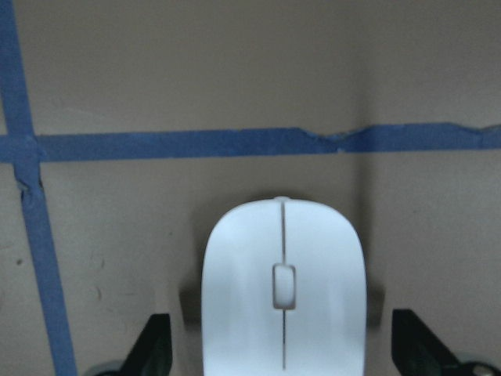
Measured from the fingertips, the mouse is 1.7 in away.
